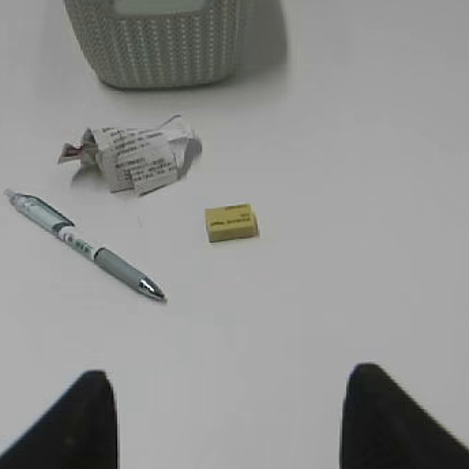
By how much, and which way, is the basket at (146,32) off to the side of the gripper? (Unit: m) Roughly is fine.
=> left 0.05 meters
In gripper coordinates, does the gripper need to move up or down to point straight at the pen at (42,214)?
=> down
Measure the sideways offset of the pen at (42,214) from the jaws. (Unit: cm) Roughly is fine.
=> left 12 centimeters
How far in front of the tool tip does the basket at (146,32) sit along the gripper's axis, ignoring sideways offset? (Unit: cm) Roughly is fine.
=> around 42 centimeters
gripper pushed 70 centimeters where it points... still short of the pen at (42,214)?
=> nope
